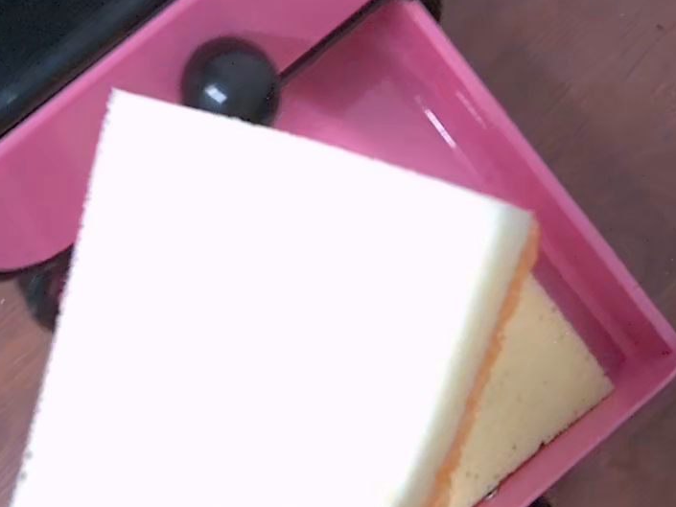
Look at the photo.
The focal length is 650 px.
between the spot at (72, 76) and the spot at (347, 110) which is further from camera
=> The spot at (347, 110)
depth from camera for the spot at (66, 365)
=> 11.0 cm
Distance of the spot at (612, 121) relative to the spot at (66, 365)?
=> 30.7 cm
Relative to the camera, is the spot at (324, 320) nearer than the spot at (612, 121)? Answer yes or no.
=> Yes
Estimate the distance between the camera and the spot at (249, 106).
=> 18.7 cm
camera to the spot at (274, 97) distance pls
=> 19.1 cm
